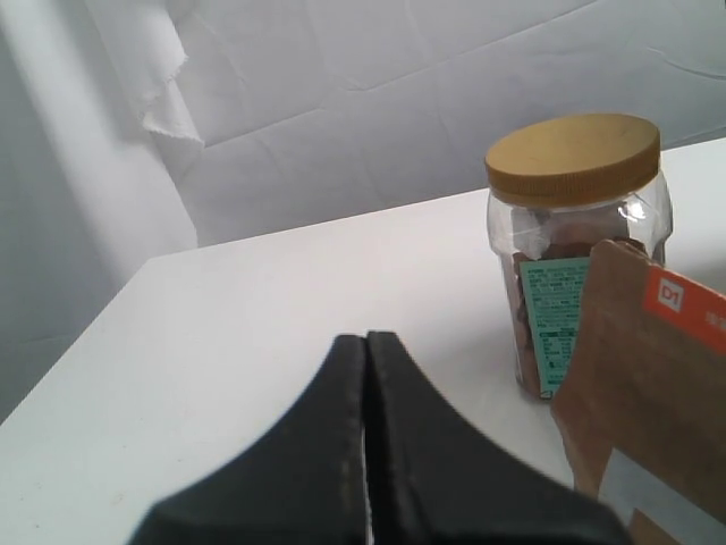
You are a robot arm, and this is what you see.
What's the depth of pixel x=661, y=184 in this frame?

27.5 centimeters

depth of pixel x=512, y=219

29.1 centimeters

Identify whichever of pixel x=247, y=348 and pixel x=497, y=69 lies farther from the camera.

Pixel x=497, y=69

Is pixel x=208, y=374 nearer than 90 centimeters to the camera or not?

Yes

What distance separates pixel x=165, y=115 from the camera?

74.8 centimeters

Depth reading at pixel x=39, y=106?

68.9 centimeters

